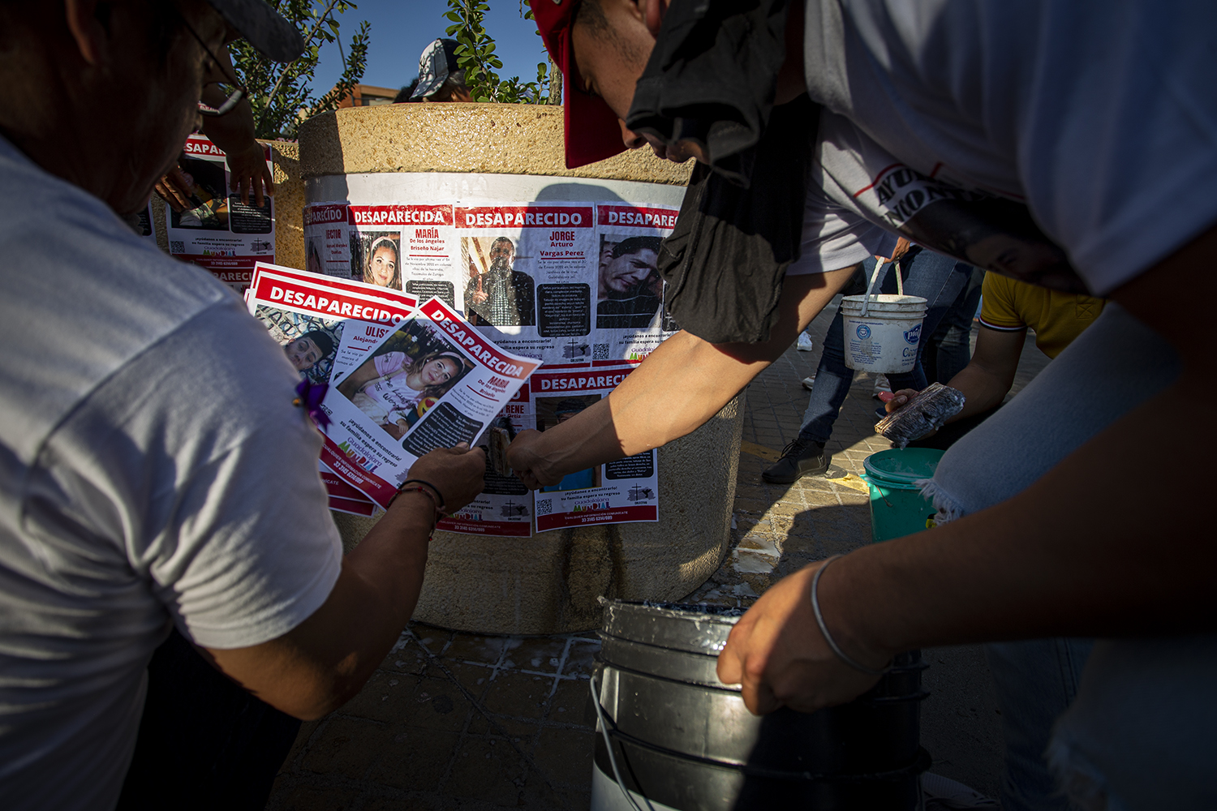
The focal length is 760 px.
The span of the white plastic bucket at column 883, row 332 from edge to edge is 23 cm.
The real-world length of the beaded bracelet at column 827, row 628 comes to approximately 8 cm.
The beaded bracelet at column 827, row 628 lies at a distance from the white plastic bucket at column 883, row 332 of about 126 cm.
